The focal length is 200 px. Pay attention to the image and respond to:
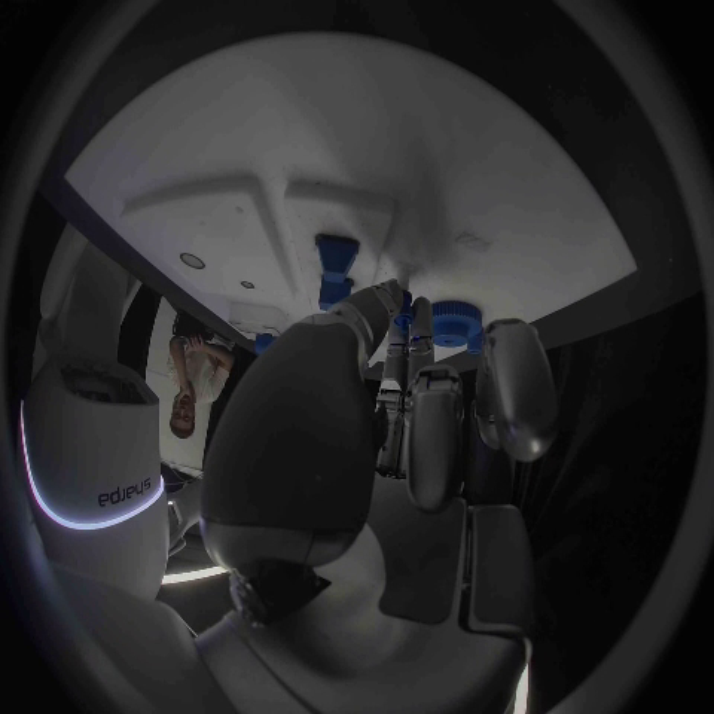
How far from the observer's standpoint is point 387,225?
0.091m

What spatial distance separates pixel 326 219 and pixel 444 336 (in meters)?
0.135

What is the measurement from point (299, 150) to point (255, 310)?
0.623 ft

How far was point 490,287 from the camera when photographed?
13.4 centimetres

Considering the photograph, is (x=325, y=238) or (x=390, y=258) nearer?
(x=325, y=238)

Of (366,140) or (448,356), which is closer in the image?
(366,140)

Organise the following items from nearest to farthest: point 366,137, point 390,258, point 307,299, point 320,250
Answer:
point 366,137 < point 320,250 < point 390,258 < point 307,299

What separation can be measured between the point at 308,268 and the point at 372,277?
0.044 meters

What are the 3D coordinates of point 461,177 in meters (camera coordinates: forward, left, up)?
(0.069, -0.044, 0.063)

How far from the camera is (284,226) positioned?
0.110 meters

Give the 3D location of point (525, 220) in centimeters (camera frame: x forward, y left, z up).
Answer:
(7.6, -8.6, 5.7)

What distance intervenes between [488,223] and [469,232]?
12 mm

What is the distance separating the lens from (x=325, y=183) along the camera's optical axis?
82mm

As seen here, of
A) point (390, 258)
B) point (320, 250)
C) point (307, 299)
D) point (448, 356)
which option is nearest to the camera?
point (320, 250)

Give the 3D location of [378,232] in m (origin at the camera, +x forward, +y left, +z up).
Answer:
(0.096, -0.009, 0.051)

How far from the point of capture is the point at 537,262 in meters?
0.097

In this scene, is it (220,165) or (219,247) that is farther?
(219,247)

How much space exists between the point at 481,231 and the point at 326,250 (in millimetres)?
85

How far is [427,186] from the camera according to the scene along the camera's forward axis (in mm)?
77

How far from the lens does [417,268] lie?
5.20 inches

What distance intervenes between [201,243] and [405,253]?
140mm

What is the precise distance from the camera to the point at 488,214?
81mm

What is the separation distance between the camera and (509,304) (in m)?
0.146
